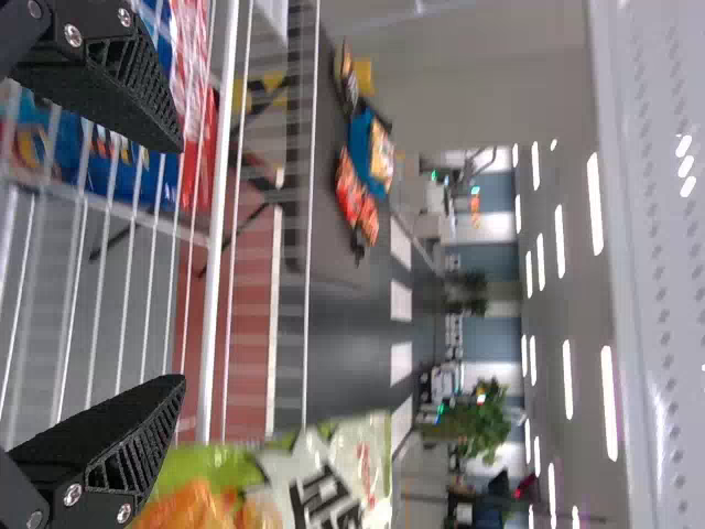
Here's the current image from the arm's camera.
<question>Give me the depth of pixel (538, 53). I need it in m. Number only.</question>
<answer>1.516</answer>
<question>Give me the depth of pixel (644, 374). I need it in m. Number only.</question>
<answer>0.302</answer>
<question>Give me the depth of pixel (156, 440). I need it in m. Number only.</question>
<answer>0.127</answer>
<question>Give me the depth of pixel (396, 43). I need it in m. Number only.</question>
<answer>1.607</answer>
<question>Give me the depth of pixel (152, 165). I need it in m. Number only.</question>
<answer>0.390</answer>
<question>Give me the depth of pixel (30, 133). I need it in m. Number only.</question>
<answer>0.346</answer>
